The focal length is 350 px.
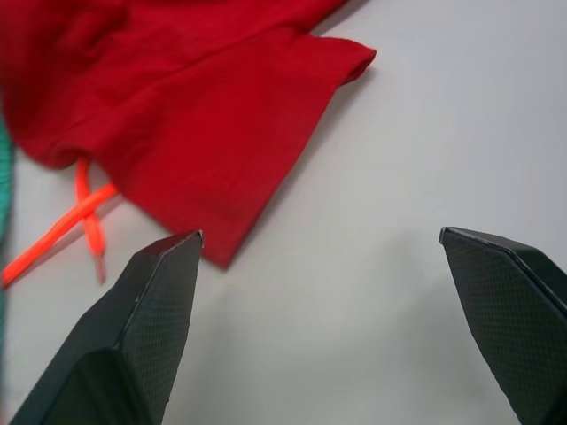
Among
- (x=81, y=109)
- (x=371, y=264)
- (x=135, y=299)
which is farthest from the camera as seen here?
(x=81, y=109)

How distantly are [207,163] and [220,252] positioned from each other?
38mm

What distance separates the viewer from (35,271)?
12.9cm

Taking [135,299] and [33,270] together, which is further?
[33,270]

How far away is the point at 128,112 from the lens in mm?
141

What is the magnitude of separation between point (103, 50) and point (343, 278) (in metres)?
0.17

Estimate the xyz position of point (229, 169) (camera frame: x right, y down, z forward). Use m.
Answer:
(-0.020, -0.016, 0.133)

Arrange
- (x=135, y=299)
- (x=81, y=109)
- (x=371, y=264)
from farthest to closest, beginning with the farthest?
(x=81, y=109), (x=371, y=264), (x=135, y=299)

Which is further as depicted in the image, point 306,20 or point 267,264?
point 306,20

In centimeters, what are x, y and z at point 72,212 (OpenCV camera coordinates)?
(-8.0, 0.0, 13.1)

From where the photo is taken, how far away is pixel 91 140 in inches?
5.17

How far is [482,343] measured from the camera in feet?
0.26

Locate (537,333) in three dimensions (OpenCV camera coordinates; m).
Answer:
(0.046, 0.022, 0.062)

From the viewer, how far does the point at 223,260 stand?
11.9cm

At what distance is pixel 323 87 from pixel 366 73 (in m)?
0.03

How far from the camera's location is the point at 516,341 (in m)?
0.07

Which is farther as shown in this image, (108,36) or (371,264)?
(108,36)

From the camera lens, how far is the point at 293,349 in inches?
4.10

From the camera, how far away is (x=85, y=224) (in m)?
0.13

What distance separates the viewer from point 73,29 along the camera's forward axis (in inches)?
6.65

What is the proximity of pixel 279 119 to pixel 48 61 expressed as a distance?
0.12 meters

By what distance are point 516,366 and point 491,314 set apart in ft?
0.04

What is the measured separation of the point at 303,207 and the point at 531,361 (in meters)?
0.08
